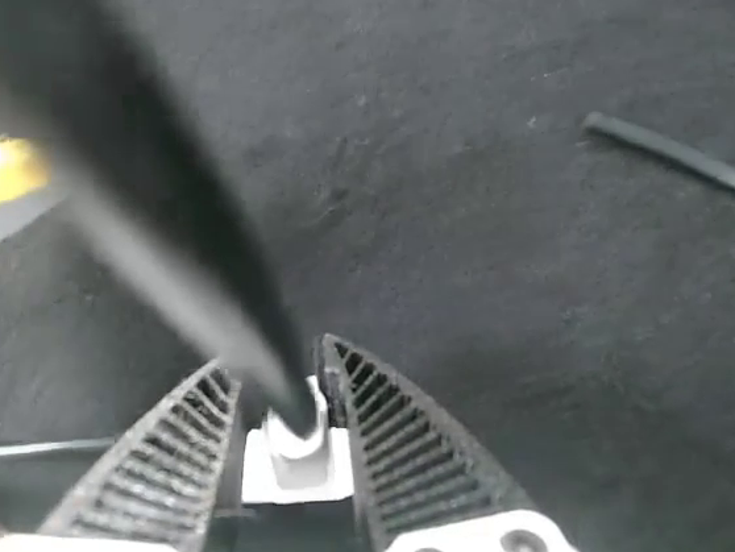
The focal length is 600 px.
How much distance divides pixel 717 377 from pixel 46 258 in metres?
0.199

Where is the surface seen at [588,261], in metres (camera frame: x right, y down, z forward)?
(0.055, -0.004, 0.154)

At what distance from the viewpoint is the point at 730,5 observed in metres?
0.154

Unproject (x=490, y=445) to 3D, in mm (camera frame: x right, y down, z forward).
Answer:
(31, 43, 152)

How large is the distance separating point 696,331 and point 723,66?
0.217ft

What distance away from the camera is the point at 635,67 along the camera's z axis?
0.518 feet

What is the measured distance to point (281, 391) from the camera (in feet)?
0.360

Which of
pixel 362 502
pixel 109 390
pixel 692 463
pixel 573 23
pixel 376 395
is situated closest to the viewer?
pixel 362 502

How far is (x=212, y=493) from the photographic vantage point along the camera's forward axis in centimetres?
8.5

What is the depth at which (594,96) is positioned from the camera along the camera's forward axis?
0.159 meters

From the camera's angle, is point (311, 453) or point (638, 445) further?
point (638, 445)

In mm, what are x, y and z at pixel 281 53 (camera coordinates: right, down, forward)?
(-27, -69, 186)

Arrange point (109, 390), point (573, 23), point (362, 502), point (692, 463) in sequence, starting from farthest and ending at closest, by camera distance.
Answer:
point (109, 390) > point (573, 23) > point (692, 463) > point (362, 502)

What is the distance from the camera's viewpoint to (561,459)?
0.485ft

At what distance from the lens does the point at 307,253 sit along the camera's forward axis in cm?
17.3

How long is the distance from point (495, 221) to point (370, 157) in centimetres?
4.0

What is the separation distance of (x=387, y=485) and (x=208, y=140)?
0.135m

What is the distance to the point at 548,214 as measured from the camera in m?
0.158

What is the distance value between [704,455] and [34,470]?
18.9 centimetres

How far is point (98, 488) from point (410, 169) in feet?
0.381

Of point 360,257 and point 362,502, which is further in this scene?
point 360,257

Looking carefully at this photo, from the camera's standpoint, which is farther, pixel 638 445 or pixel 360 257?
pixel 360 257

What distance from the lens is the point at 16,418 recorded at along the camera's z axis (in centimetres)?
19.2
